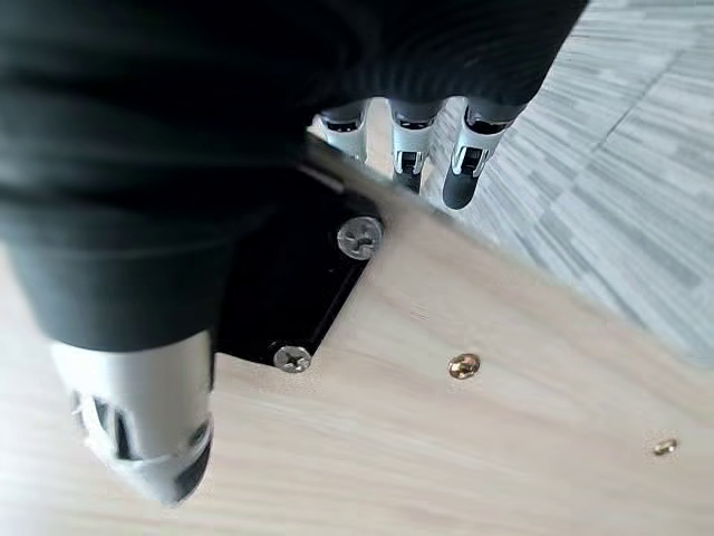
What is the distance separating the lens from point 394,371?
11.3 centimetres

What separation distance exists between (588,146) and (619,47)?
337mm

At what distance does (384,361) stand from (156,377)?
6.6 cm

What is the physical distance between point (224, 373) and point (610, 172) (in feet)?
3.798

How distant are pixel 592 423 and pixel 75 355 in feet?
0.555

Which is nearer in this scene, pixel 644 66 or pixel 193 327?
pixel 193 327

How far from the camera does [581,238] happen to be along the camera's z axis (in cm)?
93.2

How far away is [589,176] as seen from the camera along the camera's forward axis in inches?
38.55

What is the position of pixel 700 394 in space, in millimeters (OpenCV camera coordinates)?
(143, 44, 137)

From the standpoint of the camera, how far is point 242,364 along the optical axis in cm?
10.4

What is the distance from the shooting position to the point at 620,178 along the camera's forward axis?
893mm

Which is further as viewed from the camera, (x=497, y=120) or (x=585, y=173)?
(x=585, y=173)

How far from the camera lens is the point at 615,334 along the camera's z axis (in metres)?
0.114

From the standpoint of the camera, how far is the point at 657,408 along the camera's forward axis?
138mm

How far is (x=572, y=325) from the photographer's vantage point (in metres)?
0.108

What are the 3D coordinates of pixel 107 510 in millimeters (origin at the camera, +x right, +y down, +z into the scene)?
(-87, 85, 131)
